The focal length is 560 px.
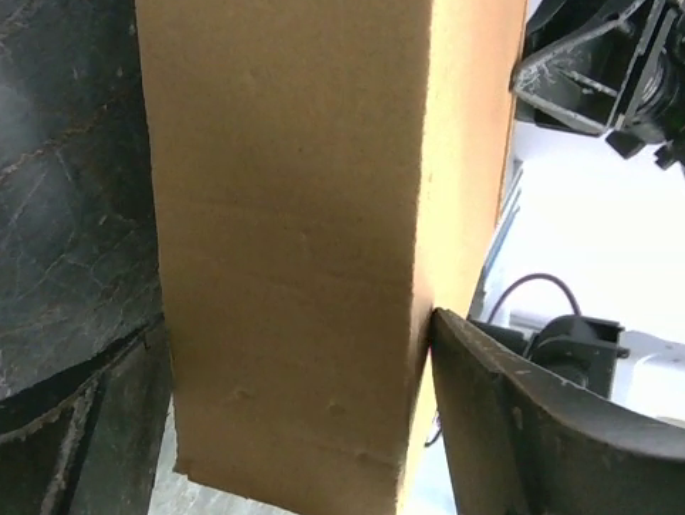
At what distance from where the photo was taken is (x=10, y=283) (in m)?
0.133

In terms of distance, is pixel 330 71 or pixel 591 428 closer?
pixel 591 428

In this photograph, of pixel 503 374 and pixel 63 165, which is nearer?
pixel 503 374

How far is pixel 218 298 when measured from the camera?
124 mm

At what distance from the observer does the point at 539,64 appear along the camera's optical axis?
31.3cm

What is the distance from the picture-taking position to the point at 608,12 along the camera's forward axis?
33.0cm

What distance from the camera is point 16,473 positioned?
0.215ft

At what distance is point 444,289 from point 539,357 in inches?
14.87

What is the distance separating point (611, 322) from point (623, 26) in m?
0.281

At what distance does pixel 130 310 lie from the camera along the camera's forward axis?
0.563ft

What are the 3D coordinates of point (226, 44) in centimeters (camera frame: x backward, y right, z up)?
(-10.3, -2.2, 4.0)

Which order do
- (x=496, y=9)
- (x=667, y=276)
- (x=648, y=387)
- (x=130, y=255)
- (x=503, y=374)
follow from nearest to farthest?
1. (x=503, y=374)
2. (x=130, y=255)
3. (x=496, y=9)
4. (x=648, y=387)
5. (x=667, y=276)

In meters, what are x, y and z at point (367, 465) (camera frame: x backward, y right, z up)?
(-0.129, 0.006, -0.048)

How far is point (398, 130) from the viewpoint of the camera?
10.0 centimetres

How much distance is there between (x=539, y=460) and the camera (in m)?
0.081

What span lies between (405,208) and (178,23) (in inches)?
2.20

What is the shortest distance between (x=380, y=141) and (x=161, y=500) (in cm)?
17.0

